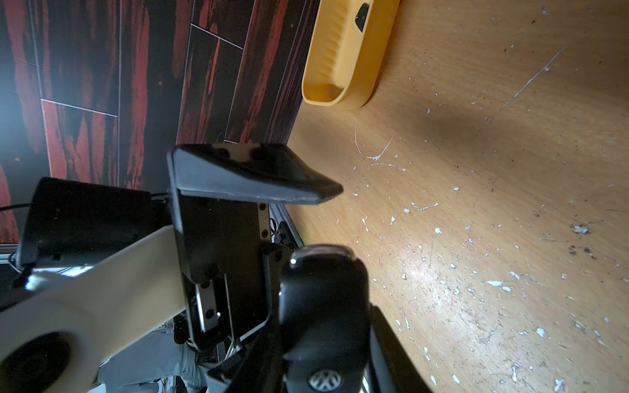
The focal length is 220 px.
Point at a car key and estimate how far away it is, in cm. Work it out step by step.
Location: (322, 312)
Opposite edges: (279, 319), (369, 318)
Span in the image = sqrt((369 - 279)**2 + (319 - 318)**2) = 90 px
Physical span ~ 3.1 cm
Distance = focal length * physical span / span in the image = 220 * 3.1 / 90 = 7.6 cm
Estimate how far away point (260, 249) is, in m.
0.152
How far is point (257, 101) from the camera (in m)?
0.614
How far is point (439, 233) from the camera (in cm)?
27.6
